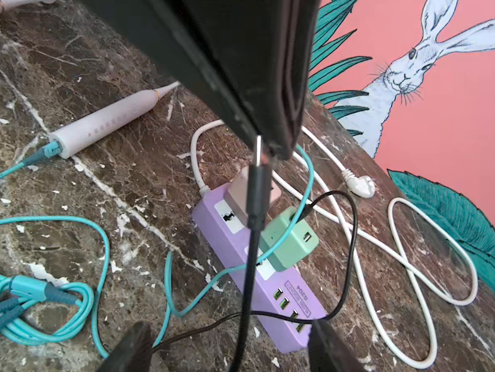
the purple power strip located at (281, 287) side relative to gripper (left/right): right
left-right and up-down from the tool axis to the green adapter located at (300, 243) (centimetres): right 6.0; down 6.2
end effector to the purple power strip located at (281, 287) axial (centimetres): 12.4
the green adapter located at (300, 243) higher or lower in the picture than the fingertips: higher
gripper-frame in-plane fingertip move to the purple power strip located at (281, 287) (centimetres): right 4.9; down 11.3
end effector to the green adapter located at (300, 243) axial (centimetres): 12.1
